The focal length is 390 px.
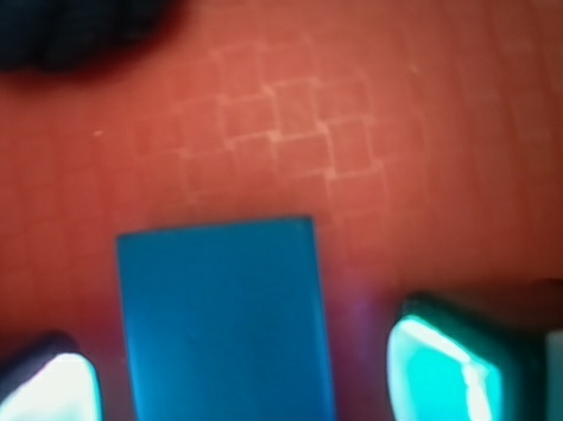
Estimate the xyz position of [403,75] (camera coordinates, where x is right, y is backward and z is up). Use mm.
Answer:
(29, -94, 32)

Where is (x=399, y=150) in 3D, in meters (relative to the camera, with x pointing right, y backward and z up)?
(0.028, -0.094, 0.014)

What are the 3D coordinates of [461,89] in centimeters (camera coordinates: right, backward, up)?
(4.2, -9.4, 2.8)

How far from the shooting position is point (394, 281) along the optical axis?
94 millimetres

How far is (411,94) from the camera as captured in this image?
9.4cm

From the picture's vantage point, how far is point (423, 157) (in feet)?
0.309

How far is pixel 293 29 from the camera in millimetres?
92

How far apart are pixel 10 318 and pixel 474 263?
0.114 m

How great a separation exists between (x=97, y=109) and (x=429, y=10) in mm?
83

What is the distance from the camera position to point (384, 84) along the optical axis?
0.094m

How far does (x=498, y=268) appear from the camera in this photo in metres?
0.095

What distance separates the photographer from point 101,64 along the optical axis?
90 mm

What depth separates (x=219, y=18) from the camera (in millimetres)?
91

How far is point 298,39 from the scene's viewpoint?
9.2 centimetres
